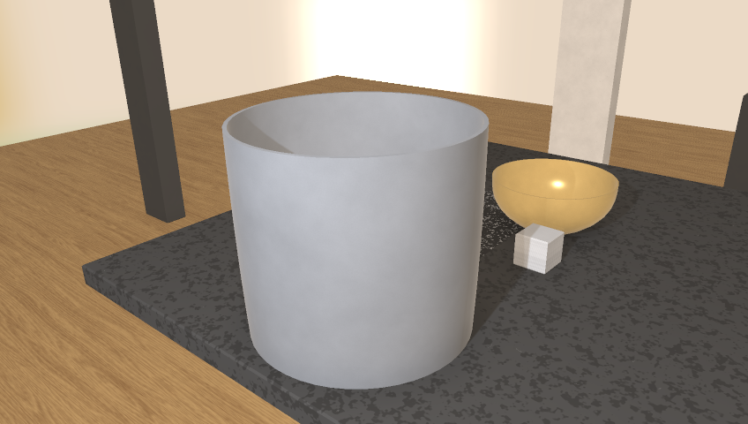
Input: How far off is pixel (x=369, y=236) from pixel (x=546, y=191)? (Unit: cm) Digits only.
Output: 51.3
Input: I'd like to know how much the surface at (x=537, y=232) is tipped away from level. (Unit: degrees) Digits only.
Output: 0
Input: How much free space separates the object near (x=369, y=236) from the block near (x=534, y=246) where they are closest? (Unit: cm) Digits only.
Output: 10.1
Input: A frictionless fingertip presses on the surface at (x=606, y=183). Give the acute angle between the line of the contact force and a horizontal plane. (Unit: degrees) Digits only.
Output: 7
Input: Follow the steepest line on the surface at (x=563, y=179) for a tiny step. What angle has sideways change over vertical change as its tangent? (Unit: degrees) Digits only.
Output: 20
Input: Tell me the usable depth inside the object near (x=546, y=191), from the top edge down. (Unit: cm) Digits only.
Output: 6.7
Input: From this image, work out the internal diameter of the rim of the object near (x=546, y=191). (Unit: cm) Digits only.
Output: 16.5
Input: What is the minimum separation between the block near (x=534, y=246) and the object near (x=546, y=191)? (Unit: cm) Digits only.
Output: 1.6
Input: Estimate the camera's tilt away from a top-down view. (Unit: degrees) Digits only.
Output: 67
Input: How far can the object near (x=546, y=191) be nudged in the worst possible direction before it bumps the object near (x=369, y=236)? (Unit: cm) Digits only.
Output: 14.6
